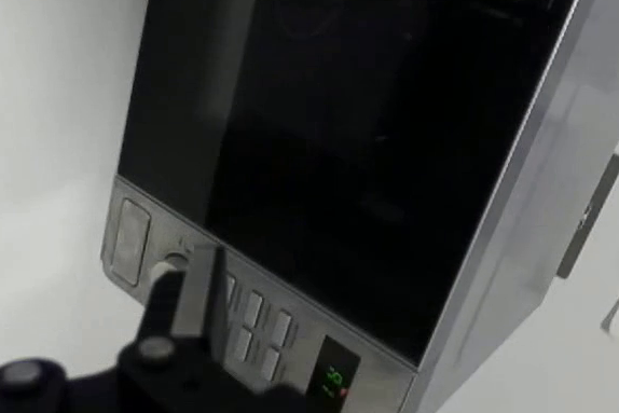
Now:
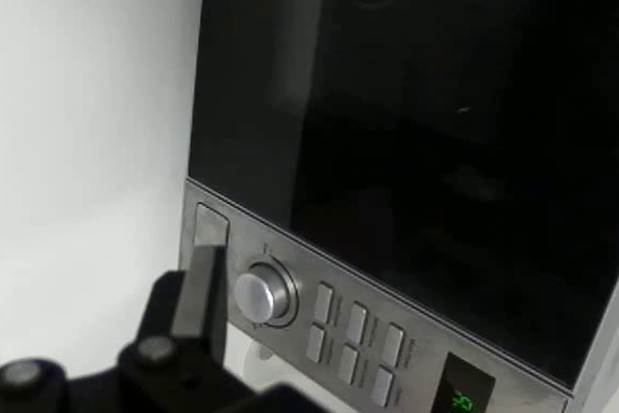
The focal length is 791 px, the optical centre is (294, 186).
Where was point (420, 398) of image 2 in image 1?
[300, 373]
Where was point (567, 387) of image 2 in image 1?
[415, 365]
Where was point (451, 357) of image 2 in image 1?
[327, 339]
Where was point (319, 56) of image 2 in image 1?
[240, 82]
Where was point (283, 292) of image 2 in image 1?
hidden
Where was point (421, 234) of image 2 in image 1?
[312, 236]
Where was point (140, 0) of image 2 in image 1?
[89, 18]
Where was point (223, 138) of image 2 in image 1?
[151, 144]
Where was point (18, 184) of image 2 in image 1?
out of view
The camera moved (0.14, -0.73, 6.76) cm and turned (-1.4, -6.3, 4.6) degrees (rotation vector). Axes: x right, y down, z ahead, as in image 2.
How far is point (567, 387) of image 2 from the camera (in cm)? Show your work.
Same point in image 1: (415, 365)
Lens distortion: small
Corrected for the turn = (415, 365) rotated by (1.4, 6.3, -4.6) degrees = (519, 335)
Shift in y = 335 − 387 = -52 px
Pixels from centre = 335 − 186 = 149 px
Depth = (focal length × move down − pixels from centre × move ahead) ÷ shift = (791 × (-0.73) − 149 × 6.76) ÷ (-52) = (-577.43 − 1007.24) ÷ (-52) = -1584.67 ÷ (-52) = 30.5 cm
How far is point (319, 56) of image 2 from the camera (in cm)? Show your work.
Same point in image 1: (240, 82)
Lens distortion: small
Corrected for the turn = (240, 82) rotated by (1.4, 6.3, -4.6) degrees = (318, 64)
Shift in y = 64 − 56 = 8 px, too small to triangulate
Depth by eye ≈ 35.6 cm
